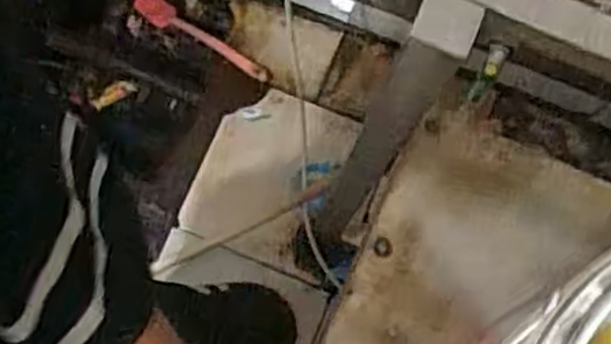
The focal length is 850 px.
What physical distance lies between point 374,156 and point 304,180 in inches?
4.85

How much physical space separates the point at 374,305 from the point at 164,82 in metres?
1.038

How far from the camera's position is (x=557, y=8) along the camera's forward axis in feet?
1.813

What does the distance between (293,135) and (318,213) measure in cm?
14.7

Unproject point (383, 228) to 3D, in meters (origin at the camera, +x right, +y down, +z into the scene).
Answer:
(0.066, 0.048, 0.722)

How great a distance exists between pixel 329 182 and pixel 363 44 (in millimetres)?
282

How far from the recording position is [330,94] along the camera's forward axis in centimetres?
156.0

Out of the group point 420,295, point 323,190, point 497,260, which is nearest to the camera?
point 420,295

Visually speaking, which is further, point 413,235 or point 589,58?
point 413,235

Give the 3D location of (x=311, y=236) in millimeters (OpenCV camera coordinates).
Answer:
(10, 106, 1402)

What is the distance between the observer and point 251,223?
141.0 centimetres

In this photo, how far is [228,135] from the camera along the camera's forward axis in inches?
57.34

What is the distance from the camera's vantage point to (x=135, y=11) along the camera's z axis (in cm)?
165.2

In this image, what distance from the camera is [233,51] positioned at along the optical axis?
5.009 ft

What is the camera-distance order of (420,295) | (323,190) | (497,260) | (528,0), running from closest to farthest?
(528,0)
(420,295)
(497,260)
(323,190)

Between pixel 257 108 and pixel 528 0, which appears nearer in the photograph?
pixel 528 0

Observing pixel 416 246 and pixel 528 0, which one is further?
pixel 416 246

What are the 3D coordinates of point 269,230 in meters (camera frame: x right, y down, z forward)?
(-0.060, 0.096, 1.411)

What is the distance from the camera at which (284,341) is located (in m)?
1.419

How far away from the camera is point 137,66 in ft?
5.475

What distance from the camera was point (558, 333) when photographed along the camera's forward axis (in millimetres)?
423

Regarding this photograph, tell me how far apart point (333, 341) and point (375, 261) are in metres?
0.076

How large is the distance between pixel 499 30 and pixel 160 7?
1167mm
